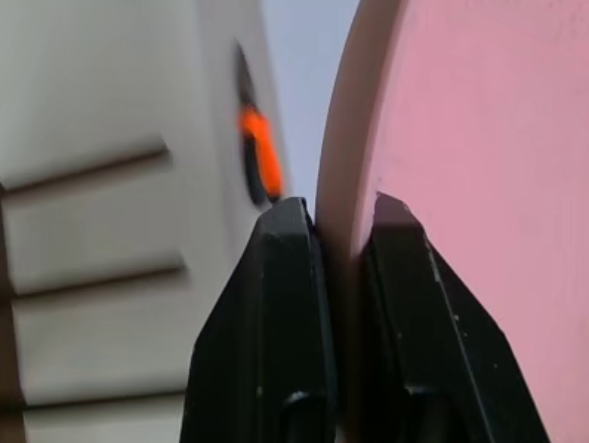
Tell me the distance from the viewpoint to the point at column 551, row 67.
Options: 0.09 m | 0.17 m
0.17 m
Tell me the distance from the viewpoint to the point at column 415, row 311.
Options: 0.07 m | 0.25 m | 0.16 m | 0.11 m
0.07 m
Tell me the distance from the viewpoint to the point at column 403, row 314.
Options: 0.12 m | 0.21 m | 0.07 m
0.07 m
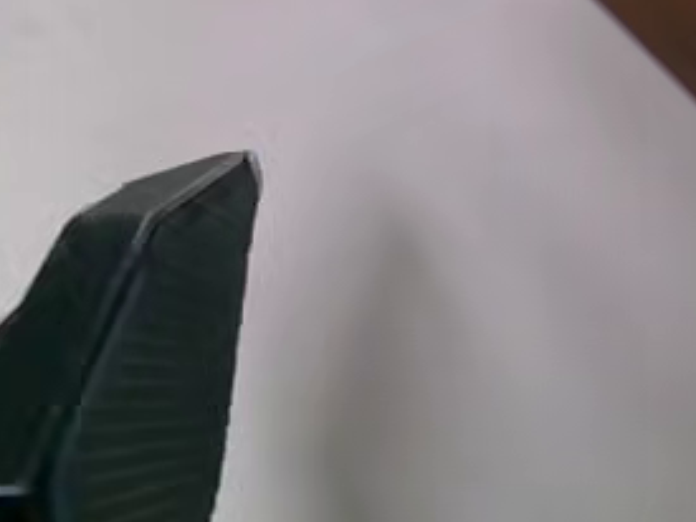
Tell me the distance from the viewpoint to the point at column 74, row 127.
Options: 0.10 m | 0.25 m | 0.16 m
0.16 m
Tell me the distance from the viewpoint to the point at column 469, row 482.
Options: 0.02 m | 0.14 m | 0.07 m | 0.04 m
0.14 m
Tell me the distance from the viewpoint to the point at column 515, row 140.
Options: 0.05 m | 0.09 m | 0.16 m | 0.03 m
0.16 m
